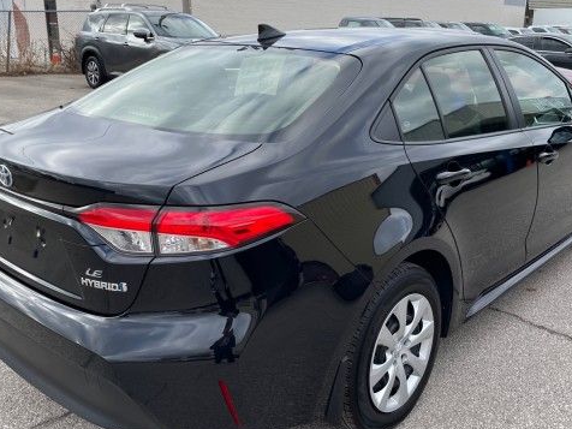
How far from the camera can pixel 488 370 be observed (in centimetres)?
305

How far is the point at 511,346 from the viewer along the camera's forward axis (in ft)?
10.7

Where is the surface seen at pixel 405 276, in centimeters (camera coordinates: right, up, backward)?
(47, -25, -242)

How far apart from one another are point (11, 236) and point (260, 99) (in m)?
1.10

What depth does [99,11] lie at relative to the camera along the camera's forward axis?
15063 mm

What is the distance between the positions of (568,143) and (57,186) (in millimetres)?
2961

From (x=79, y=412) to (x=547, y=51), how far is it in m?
16.4

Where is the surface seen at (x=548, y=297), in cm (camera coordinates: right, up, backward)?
(167, -53, -385)

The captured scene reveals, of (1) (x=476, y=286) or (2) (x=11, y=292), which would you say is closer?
(2) (x=11, y=292)

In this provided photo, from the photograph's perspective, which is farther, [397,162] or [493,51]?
[493,51]

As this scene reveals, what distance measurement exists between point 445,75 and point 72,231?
1.83 metres

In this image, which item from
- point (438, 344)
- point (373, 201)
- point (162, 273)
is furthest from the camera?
point (438, 344)

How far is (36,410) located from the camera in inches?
109

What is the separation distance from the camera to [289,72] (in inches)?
106

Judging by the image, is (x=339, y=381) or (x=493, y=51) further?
(x=493, y=51)

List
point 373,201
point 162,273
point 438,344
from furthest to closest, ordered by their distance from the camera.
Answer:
point 438,344, point 373,201, point 162,273

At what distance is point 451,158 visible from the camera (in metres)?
2.67

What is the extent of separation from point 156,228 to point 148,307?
26 cm

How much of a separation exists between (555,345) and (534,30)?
102 feet

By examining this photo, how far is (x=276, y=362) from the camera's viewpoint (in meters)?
2.07

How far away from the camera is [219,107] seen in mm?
2572

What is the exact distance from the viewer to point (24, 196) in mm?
2215

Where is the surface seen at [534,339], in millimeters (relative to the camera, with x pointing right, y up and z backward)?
(1367, -688, -3344)
